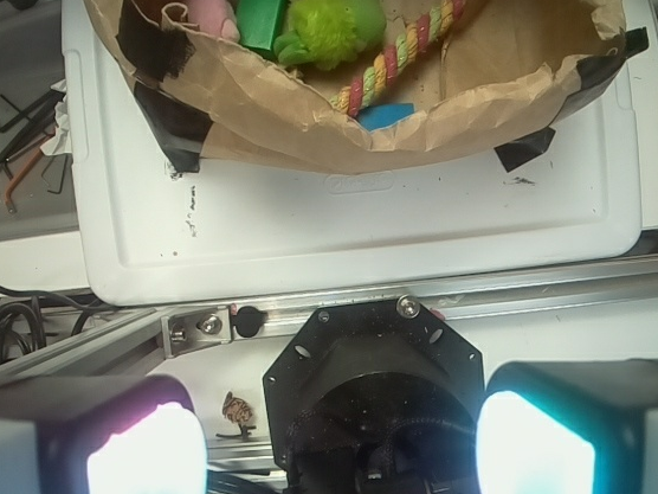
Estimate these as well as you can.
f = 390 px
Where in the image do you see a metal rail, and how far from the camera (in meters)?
(439, 289), 0.259 metres
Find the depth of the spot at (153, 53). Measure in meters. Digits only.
0.147
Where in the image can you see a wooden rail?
Not in this picture
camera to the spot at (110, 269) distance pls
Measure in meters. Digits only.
0.258
